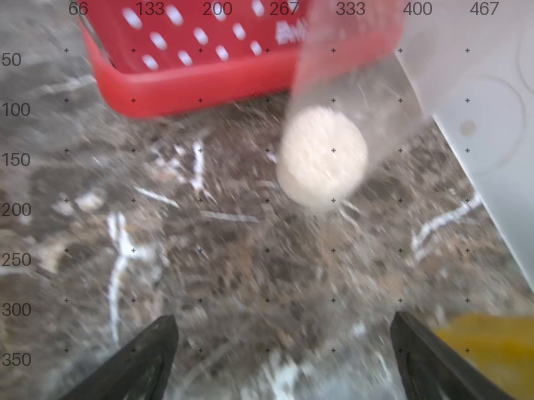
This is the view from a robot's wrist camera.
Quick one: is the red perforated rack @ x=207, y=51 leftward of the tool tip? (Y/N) Y.
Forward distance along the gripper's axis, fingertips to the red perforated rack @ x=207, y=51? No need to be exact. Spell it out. Ten centimetres.
